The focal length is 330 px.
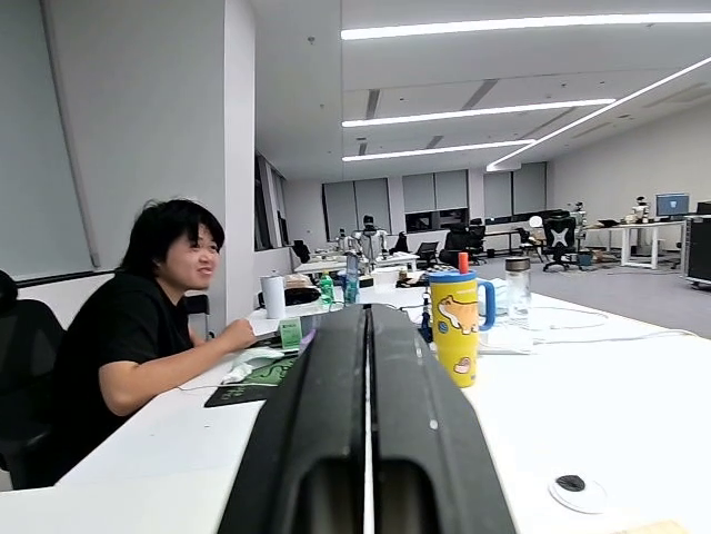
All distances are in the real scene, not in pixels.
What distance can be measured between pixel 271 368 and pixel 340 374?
76.3 cm

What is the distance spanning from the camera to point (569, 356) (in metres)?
0.683

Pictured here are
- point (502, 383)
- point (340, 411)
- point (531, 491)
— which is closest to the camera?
point (340, 411)

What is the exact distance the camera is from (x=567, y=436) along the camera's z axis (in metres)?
0.437

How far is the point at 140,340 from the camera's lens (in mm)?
754

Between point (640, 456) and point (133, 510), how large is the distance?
1.929 feet

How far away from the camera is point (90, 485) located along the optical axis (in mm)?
436

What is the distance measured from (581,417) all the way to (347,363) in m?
0.533

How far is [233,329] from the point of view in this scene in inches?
34.14

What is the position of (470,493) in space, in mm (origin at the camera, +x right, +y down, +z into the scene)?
(15, 29, 49)

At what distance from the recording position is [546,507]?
1.089ft

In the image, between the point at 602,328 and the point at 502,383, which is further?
the point at 602,328

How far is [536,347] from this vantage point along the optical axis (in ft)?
2.463

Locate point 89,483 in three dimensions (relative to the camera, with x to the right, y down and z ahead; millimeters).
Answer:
(-363, 254, 443)

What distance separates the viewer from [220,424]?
1.860 ft

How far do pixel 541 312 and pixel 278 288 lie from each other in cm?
91.5

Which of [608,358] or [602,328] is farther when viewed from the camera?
[602,328]

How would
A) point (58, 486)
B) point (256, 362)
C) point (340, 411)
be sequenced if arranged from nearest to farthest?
point (340, 411) → point (58, 486) → point (256, 362)

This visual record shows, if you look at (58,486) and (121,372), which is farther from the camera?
(121,372)

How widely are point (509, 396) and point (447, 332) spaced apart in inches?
5.55

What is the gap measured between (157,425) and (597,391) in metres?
0.736

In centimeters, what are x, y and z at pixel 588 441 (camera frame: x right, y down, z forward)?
(28.4, 18.8, 42.5)

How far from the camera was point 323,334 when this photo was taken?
81mm
